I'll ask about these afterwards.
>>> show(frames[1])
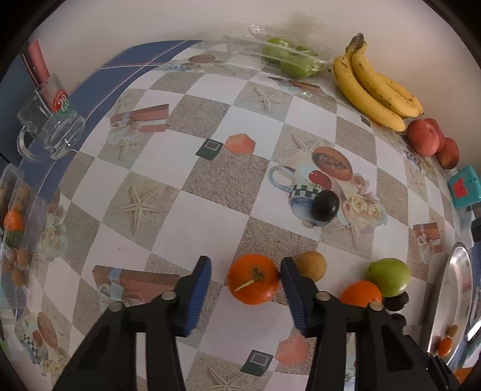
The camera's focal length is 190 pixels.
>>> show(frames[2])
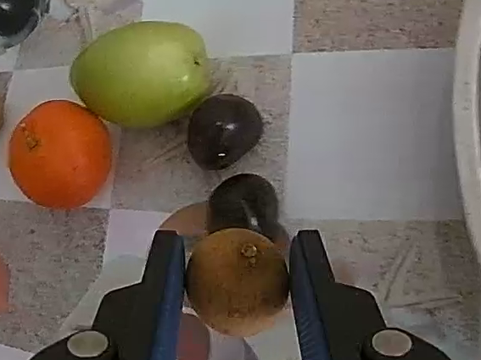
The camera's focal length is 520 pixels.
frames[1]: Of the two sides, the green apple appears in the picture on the right.
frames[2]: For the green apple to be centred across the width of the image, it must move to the right.
